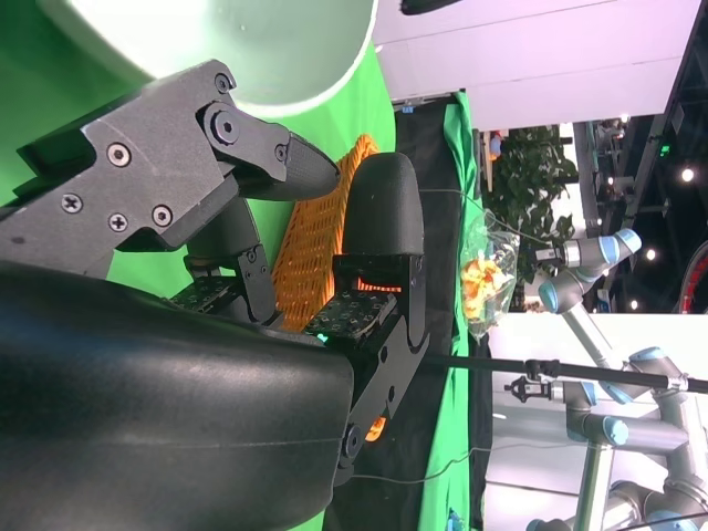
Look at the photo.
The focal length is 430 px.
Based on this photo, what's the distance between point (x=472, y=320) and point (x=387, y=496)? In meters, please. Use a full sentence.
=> Measured in 3D, the distance from point (x=472, y=320) to point (x=387, y=496) is 0.482 m.
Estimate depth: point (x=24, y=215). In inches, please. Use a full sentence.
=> In camera coordinates, point (x=24, y=215) has a depth of 2.8 in.
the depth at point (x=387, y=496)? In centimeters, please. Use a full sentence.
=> Point (x=387, y=496) appears at a camera distance of 81.3 cm.
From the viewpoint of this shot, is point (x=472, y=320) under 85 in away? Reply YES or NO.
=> YES
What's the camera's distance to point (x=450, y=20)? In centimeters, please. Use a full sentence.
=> Seen from the camera, point (x=450, y=20) lies at a depth of 227.1 cm.
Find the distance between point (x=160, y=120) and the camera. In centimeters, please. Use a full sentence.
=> Seen from the camera, point (x=160, y=120) lies at a depth of 9.3 cm.
